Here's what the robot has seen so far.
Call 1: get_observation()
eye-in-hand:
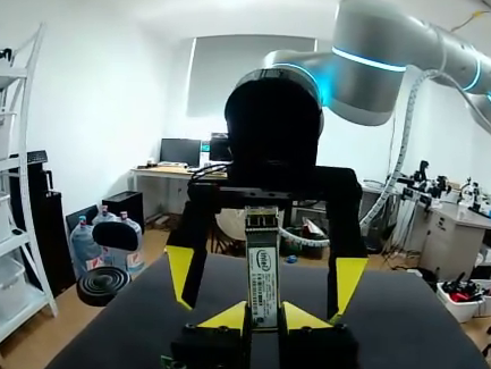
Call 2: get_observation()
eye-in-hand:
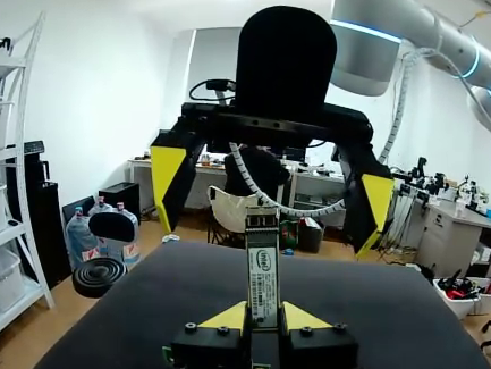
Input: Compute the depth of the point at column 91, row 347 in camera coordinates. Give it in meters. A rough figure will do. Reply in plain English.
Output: The point at column 91, row 347 has a depth from the camera of 0.2 m.
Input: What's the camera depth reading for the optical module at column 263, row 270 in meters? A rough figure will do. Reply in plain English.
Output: Relative to the camera, the optical module at column 263, row 270 sits at a depth of 0.1 m.
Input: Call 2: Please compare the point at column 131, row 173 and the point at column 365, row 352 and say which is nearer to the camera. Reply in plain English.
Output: Of the point at column 131, row 173 and the point at column 365, row 352, nearest the camera position is the point at column 365, row 352.
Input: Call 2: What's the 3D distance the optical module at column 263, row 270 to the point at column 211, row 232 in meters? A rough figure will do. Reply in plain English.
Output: The actual distance between the optical module at column 263, row 270 and the point at column 211, row 232 is close to 2.5 m.
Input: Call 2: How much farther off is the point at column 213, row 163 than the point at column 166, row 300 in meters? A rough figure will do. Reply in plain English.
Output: The offset in depth of the point at column 213, row 163 relative to the point at column 166, row 300 is 2.2 m.
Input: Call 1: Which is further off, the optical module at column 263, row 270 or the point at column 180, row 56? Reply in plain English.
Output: Comparing the optical module at column 263, row 270 with the point at column 180, row 56, the object at greater depth is the point at column 180, row 56.
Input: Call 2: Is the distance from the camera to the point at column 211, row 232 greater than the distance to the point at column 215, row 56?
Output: no
